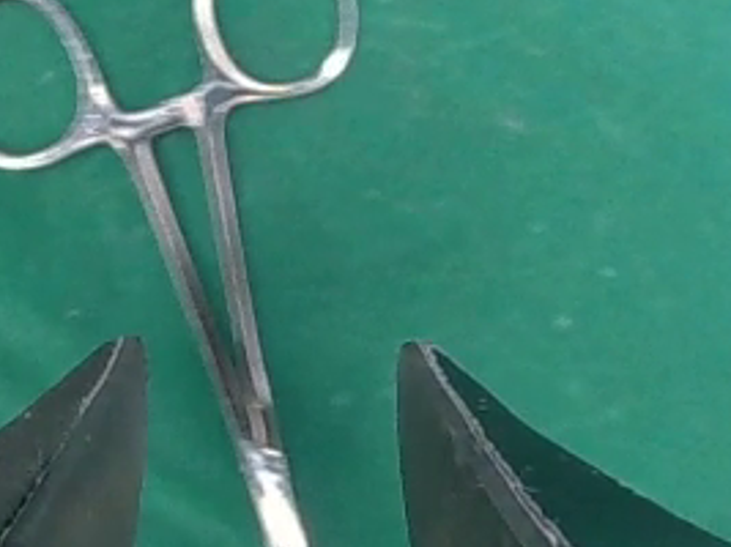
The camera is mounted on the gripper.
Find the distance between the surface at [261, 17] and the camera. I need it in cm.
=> around 16.1 cm
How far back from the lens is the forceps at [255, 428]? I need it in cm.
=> around 17.9 cm
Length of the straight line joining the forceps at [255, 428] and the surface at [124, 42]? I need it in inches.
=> around 2.6 in
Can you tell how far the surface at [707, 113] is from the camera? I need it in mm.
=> around 177 mm
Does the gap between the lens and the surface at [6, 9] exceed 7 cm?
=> yes
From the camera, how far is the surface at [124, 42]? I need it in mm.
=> around 159 mm
